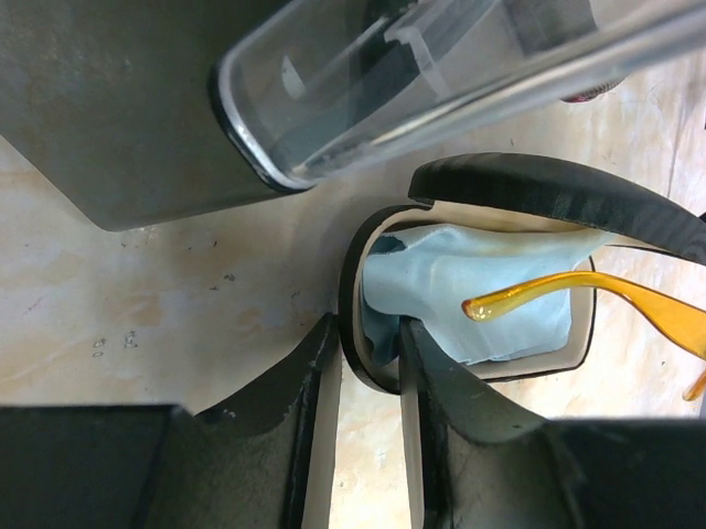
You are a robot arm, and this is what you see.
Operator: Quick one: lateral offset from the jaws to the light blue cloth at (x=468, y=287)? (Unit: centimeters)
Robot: Right: 3.1 cm
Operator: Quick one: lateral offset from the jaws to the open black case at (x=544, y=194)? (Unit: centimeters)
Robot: Right: 4.0 cm
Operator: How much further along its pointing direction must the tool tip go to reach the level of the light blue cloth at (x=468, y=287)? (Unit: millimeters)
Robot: Approximately 10 mm
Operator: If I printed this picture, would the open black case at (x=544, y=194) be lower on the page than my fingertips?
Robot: No
